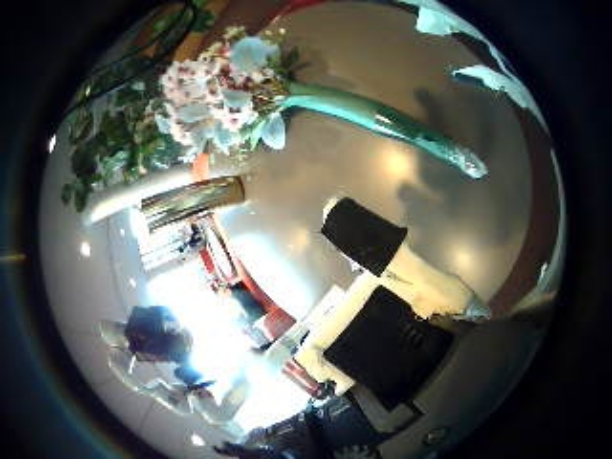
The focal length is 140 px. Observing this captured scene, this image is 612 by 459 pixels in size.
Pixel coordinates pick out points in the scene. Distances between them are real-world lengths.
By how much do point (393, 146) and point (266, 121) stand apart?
19.5 cm

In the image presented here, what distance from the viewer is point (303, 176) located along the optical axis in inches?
9.89

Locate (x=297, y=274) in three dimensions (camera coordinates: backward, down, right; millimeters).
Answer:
(-364, 126, -11)

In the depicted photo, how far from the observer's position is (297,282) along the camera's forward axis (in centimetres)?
37.8

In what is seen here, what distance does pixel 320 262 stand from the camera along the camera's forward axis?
0.964 feet

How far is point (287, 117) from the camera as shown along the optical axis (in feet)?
0.733

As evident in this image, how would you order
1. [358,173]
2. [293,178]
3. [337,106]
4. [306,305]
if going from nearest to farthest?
[337,106]
[358,173]
[293,178]
[306,305]

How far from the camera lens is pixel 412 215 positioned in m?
0.154

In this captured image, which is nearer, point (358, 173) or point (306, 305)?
point (358, 173)

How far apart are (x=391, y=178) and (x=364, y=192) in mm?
41

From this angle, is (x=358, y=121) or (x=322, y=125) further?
(x=322, y=125)

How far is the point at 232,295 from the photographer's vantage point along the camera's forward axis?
1090mm

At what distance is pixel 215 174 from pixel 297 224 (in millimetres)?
448

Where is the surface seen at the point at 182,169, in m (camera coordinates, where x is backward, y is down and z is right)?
(-2.257, -1.142, -2.386)

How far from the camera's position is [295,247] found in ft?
1.089

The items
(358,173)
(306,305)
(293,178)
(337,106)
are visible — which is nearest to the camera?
(337,106)

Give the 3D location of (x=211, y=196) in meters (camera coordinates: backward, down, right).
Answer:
(-0.336, -0.078, -0.235)

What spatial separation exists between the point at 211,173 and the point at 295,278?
0.545 m

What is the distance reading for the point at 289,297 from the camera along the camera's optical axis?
1.452ft

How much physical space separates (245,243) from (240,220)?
0.092 m

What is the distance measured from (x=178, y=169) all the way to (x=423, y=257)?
3515 mm

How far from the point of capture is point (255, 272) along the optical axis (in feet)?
1.832

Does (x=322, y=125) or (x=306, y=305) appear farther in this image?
(x=306, y=305)
